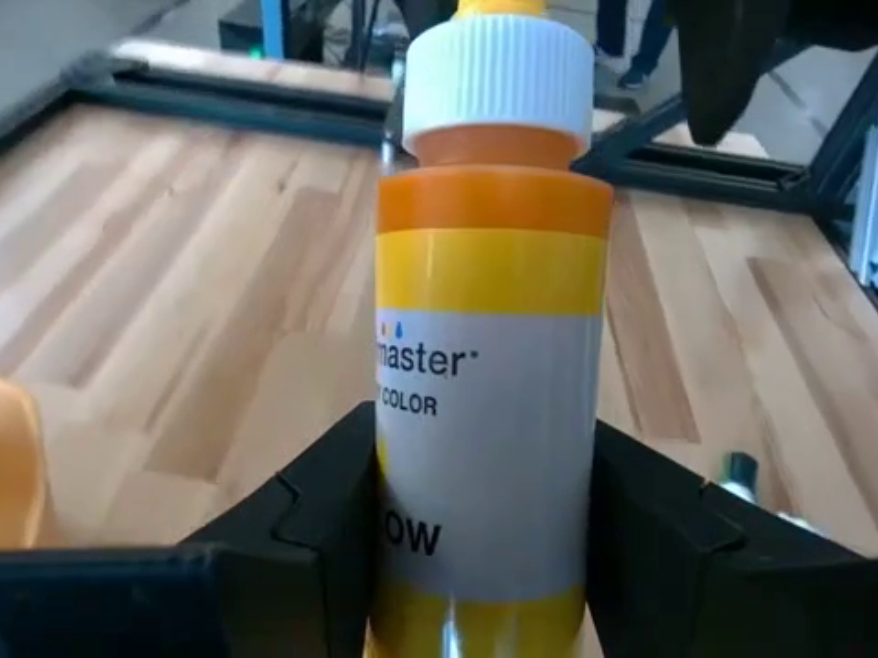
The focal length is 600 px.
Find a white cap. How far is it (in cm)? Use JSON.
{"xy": [500, 72], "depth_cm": 7.6}
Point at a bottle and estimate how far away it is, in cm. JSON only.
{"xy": [491, 220], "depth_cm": 7.5}
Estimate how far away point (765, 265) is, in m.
0.505
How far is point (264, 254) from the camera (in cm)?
44.3
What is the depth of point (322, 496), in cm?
7.0
